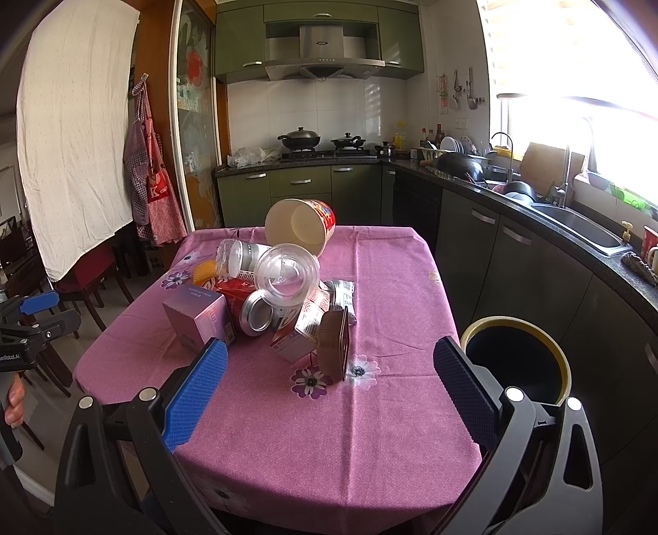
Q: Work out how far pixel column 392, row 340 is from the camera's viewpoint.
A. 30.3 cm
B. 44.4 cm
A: A. 30.3 cm
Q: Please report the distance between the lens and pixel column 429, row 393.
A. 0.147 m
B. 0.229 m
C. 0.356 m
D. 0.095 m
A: B. 0.229 m
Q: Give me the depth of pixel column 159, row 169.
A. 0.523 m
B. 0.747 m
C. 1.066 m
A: C. 1.066 m
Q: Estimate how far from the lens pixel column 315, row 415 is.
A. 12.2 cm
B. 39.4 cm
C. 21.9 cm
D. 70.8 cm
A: C. 21.9 cm
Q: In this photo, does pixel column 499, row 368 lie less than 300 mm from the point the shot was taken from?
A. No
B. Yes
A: A. No
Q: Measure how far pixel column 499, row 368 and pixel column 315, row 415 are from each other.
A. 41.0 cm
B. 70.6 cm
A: A. 41.0 cm
